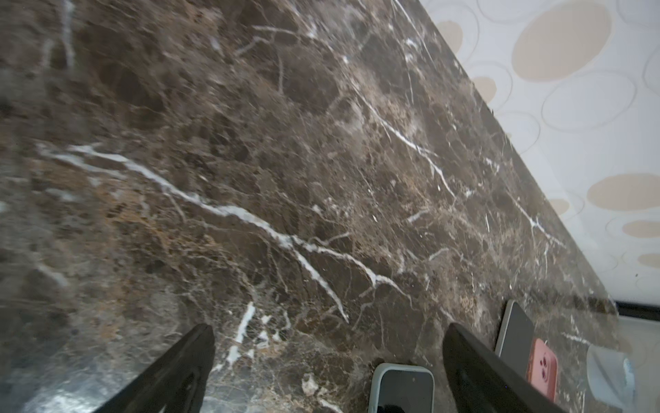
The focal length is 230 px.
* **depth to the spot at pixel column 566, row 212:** 21.2 inches.
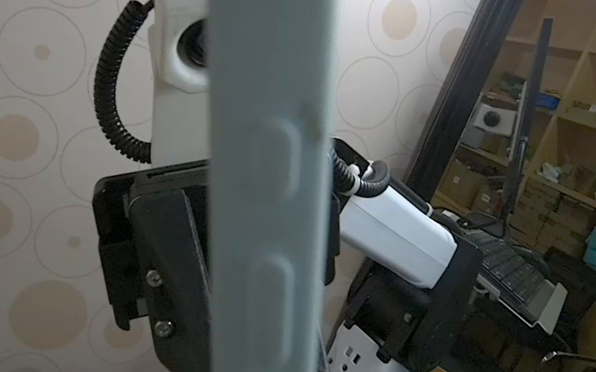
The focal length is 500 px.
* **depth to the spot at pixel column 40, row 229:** 26.1 inches.
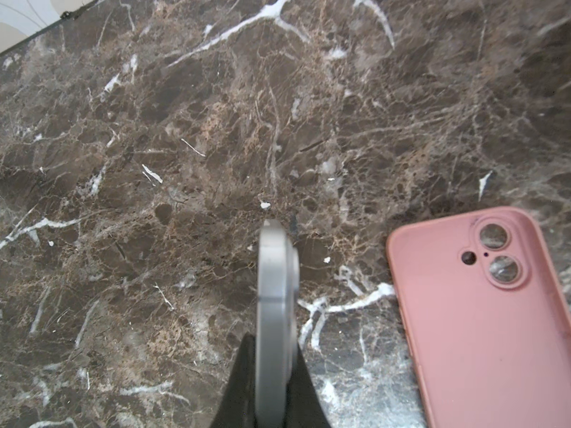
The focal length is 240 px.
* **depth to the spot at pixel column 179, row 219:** 7.3 inches.
